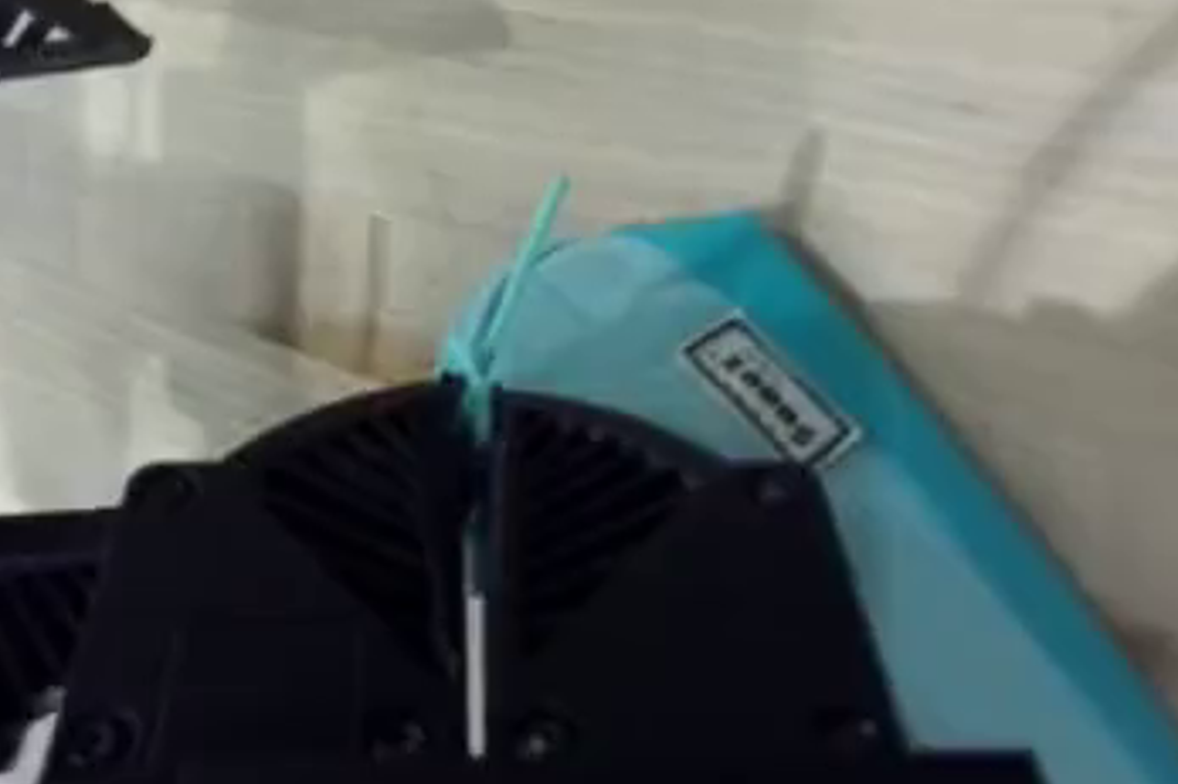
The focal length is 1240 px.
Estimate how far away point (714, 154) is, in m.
0.285
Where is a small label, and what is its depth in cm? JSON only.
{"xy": [731, 354], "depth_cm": 24.2}
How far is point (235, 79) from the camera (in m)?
0.367
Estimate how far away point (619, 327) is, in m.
0.243
